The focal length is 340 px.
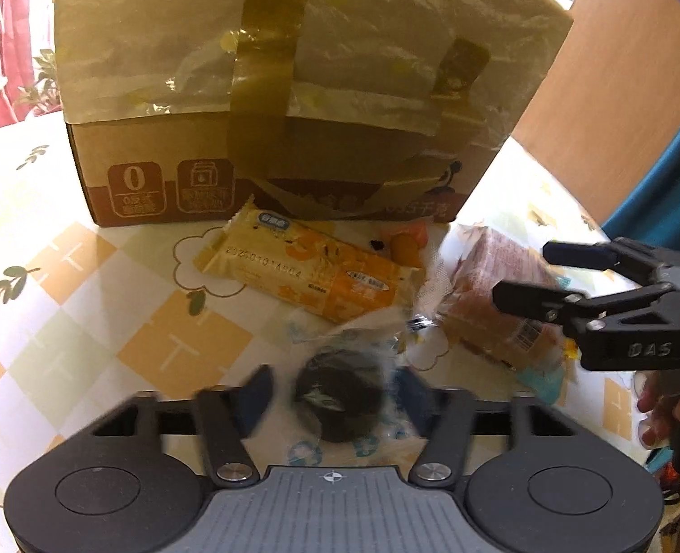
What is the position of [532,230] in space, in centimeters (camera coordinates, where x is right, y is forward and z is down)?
(22.2, 33.4, -5.5)

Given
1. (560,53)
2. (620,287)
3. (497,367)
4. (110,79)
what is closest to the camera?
(110,79)

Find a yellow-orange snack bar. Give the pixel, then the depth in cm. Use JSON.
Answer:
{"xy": [304, 268], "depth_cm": 17.3}

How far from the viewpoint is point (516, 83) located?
0.570 feet

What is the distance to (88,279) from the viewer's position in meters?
0.161

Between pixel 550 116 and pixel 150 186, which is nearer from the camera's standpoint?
pixel 150 186

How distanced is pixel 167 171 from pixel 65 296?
3.89 inches

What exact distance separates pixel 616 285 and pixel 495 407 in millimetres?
420

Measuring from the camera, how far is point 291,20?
119mm

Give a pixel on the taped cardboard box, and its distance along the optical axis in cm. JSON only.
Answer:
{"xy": [160, 169], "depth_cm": 16.6}

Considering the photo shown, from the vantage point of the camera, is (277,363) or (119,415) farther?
(277,363)

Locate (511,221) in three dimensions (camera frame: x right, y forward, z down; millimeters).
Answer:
(190, 329, -62)

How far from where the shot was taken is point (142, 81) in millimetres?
119

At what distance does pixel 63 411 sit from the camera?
11.4cm

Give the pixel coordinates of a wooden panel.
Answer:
[610,101]

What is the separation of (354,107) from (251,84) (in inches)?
2.26

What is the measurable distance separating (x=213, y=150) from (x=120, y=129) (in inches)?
2.21

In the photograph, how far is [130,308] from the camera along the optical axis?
0.161m

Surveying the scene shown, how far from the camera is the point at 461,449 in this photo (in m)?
0.063

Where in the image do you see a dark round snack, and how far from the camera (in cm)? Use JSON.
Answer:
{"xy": [340, 403], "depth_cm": 12.8}

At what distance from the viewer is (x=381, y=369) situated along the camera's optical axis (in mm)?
140
